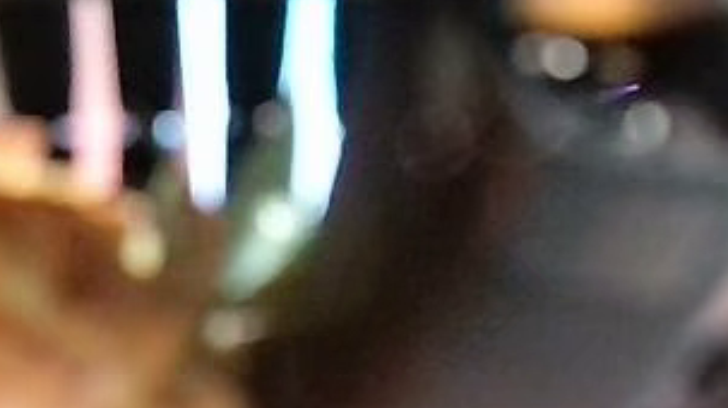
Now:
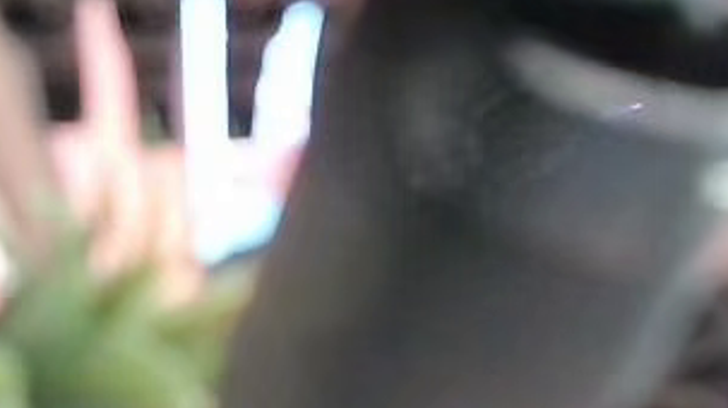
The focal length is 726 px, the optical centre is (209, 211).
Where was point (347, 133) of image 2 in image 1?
on the gripper
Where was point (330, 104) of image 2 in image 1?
on the gripper
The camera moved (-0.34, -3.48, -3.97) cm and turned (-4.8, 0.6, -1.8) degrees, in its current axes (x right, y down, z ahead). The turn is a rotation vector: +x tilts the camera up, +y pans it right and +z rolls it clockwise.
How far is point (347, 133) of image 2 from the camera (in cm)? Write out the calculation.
Match in image 1: it moves with the camera, so can't triangulate
Depth by eye ≈ 7.0 cm
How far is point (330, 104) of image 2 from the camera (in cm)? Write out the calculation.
Match in image 1: it moves with the camera, so can't triangulate
Depth by eye ≈ 6.9 cm
